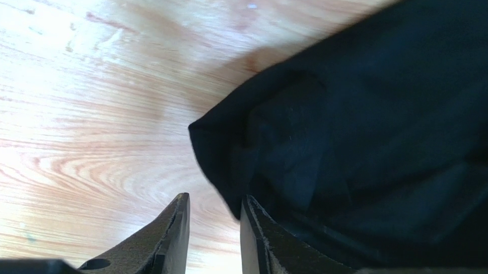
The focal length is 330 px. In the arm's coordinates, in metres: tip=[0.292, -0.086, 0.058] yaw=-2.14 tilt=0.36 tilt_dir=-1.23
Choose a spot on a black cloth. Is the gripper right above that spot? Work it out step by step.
Black cloth: pixel (371, 137)
Where the gripper would land: (199, 155)
Gap right in the picture ≈ 0.109 m
Gap up in the picture ≈ 0.000 m
Picture right, in the arm's axes = (cos(yaw), sin(yaw)) = (cos(-2.14), sin(-2.14)) = (-0.539, -0.842)
Picture up, in the arm's axes = (-sin(yaw), cos(yaw)) = (0.842, -0.539)
Move = gap right * picture right + gap up * picture up = 0.109 * (-0.539, -0.842) + 0.000 * (0.842, -0.539) = (-0.059, -0.092) m
New position = tip + move = (0.292, -0.086) + (-0.059, -0.092) = (0.233, -0.178) m
Distance to move = sqrt((-0.059)^2 + (-0.092)^2) = 0.109 m
Lined up (within 0.02 m)? 0.109 >= 0.02, so no
